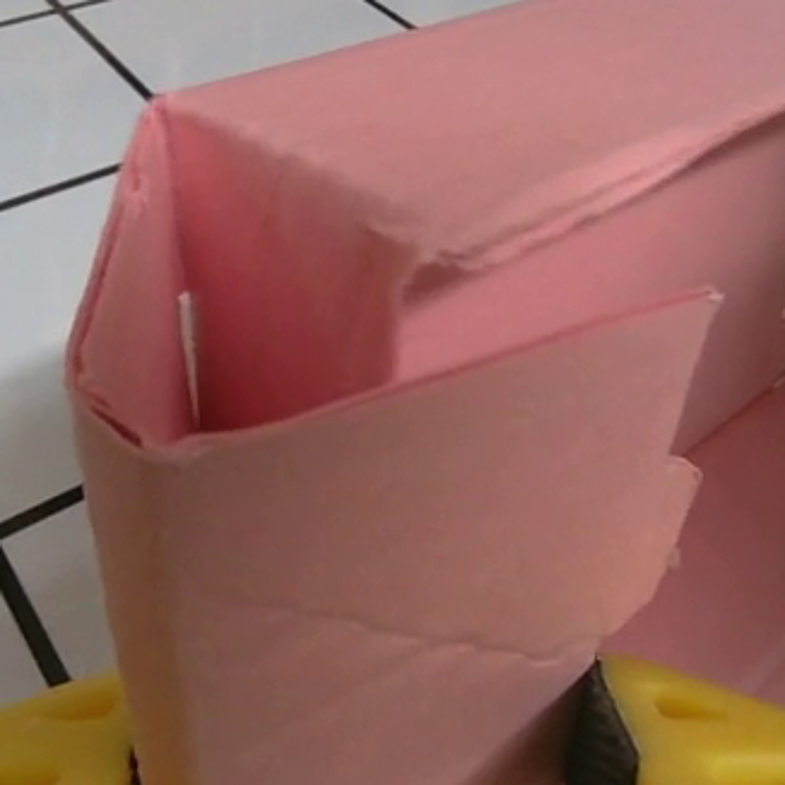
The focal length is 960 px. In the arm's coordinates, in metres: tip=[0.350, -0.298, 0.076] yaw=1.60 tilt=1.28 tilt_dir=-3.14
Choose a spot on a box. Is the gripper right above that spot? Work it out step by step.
Box: pixel (569, 90)
Spot straight below the gripper: (385, 703)
Offset right in the image ≈ 0.013 m
Offset up in the image ≈ 0.030 m
Image right, in the arm's axes = (cos(yaw), sin(yaw)) = (cos(1.60), sin(1.60)) = (-0.029, 1.000)
Image up, in the arm's axes = (-sin(yaw), cos(yaw)) = (-1.000, -0.029)
Move = offset right · image right + offset up · image up = 0.013 · (-0.029, 1.000) + 0.030 · (-1.000, -0.029) = (-0.030, 0.012) m
Goal = tip + move = (0.350, -0.298) + (-0.030, 0.012) = (0.320, -0.286) m
Distance to move = √((-0.030)² + 0.012²) = 0.032 m
Lined up (within 0.02 m)? 0.032 ≥ 0.02, so no
